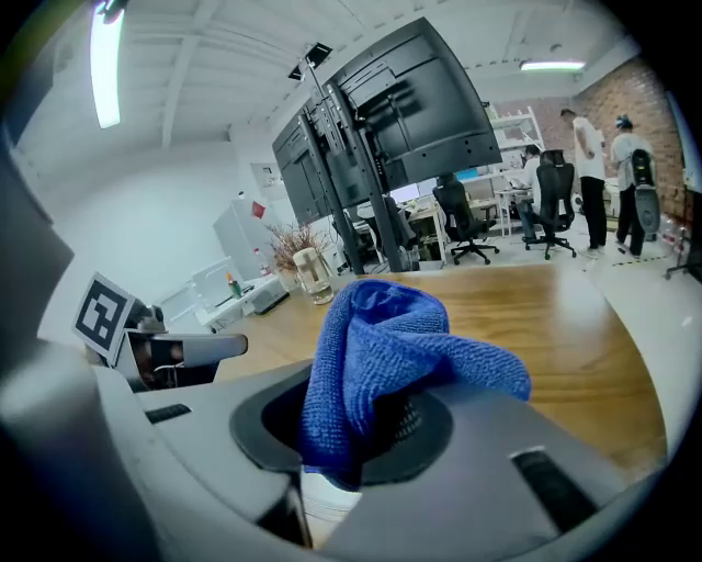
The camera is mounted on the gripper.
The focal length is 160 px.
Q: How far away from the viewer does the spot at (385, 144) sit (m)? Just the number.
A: 0.543
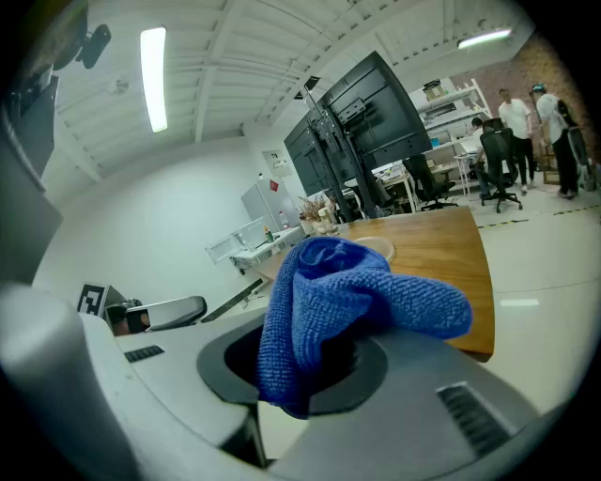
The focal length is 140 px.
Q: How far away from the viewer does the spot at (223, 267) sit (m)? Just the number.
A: 2.046
